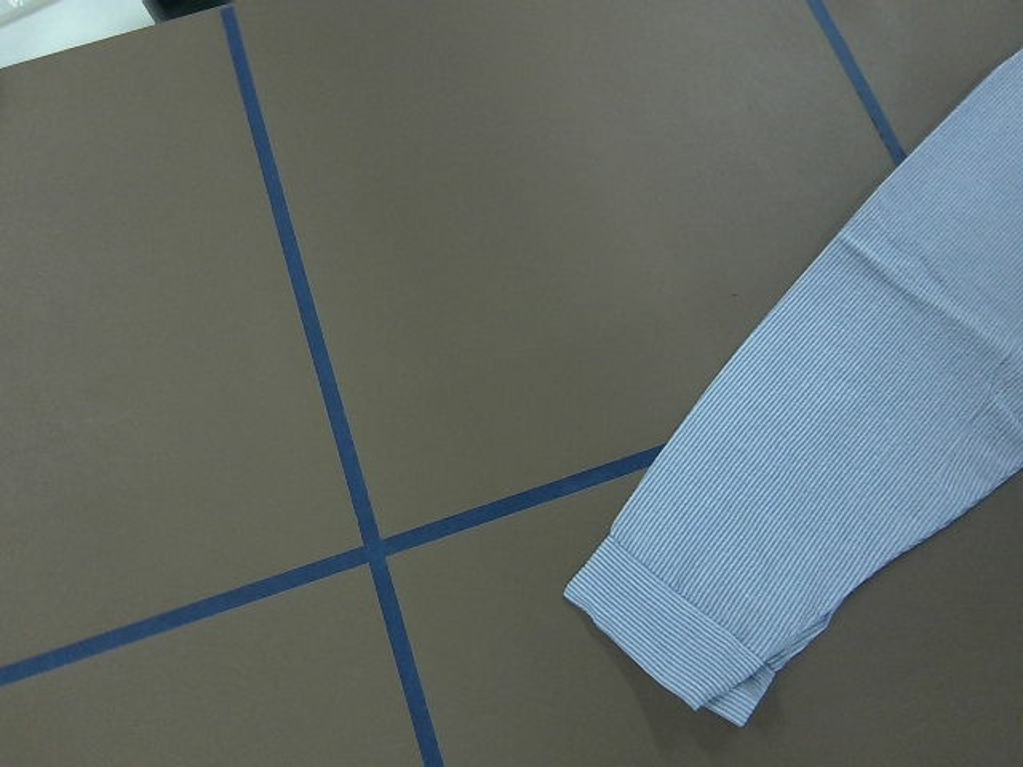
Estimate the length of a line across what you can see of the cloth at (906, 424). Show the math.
Physical size ≈ 16.3 cm
Edge pixels: (774, 308), (985, 494)
Size in pixels = sqrt((985 - 774)^2 + (494 - 308)^2) = 281 px
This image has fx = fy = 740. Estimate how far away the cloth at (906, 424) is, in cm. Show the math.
Depth = focal length * physical size / size in pixels = 740 * 16.3 / 281 = 42.9 cm
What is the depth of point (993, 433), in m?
0.45
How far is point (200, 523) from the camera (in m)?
0.43
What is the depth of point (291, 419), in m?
0.45
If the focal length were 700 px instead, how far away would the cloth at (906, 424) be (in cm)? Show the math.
Depth = focal length * physical size / size in pixels = 700 * 16.3 / 281 = 40.6 cm
